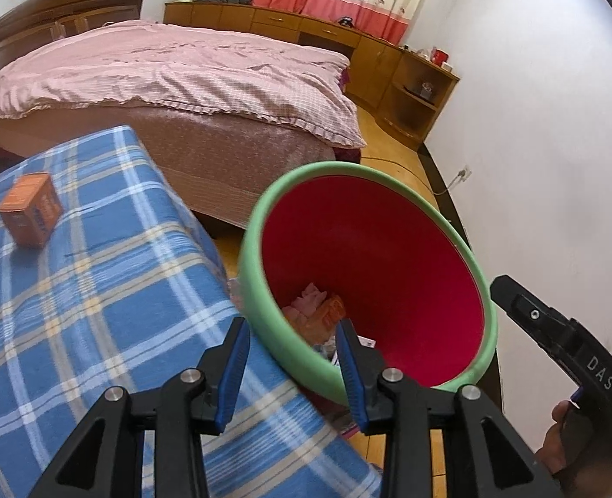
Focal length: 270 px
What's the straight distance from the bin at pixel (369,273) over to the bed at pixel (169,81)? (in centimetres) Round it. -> 71
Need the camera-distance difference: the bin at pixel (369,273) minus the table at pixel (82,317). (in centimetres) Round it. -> 25
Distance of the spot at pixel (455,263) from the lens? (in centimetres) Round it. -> 27
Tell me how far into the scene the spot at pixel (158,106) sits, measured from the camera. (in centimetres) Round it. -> 55
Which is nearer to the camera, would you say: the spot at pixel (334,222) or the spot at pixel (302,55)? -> spot at pixel (334,222)
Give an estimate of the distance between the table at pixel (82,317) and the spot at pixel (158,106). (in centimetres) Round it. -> 64
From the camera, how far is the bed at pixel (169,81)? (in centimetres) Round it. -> 56
